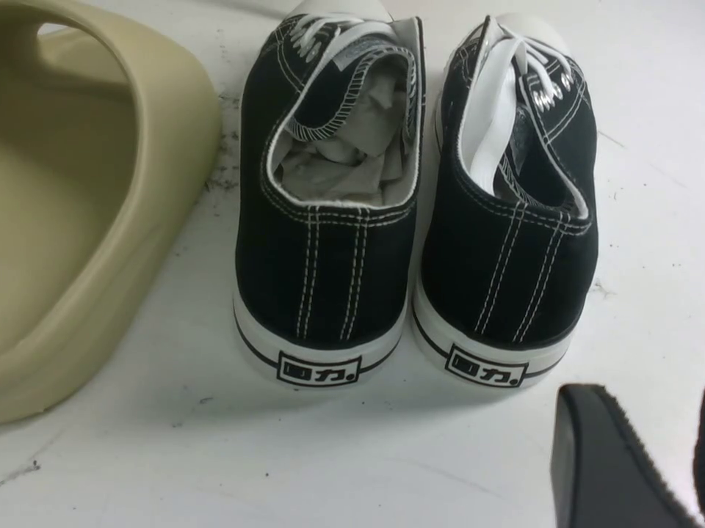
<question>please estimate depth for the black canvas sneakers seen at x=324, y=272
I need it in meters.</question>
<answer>Around 0.217 m.</answer>
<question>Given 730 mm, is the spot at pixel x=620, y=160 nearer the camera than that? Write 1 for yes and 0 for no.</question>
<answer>1</answer>
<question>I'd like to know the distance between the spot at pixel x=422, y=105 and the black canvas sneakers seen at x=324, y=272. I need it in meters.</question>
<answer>The distance is about 0.101 m.</answer>
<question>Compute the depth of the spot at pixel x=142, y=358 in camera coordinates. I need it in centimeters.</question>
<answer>The depth is 25.8 cm.</answer>
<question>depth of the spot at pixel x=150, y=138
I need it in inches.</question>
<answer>Somewhere near 10.7 in.</answer>
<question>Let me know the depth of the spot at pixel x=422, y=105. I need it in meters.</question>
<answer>0.280 m, roughly.</answer>
